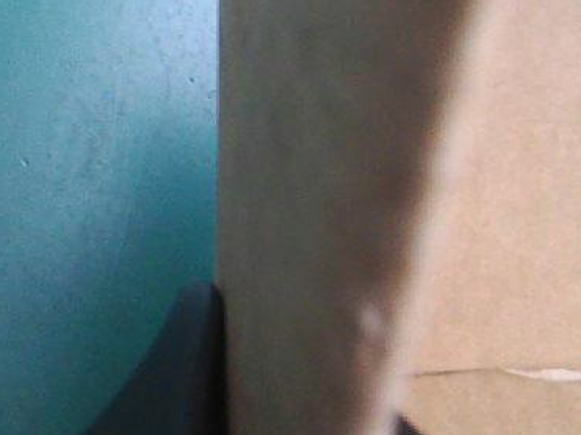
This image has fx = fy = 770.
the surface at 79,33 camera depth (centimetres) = 31
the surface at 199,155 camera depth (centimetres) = 32
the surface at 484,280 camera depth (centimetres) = 17
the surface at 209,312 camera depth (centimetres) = 11
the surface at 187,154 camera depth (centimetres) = 32
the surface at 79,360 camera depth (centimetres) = 31
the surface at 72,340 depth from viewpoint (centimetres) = 30
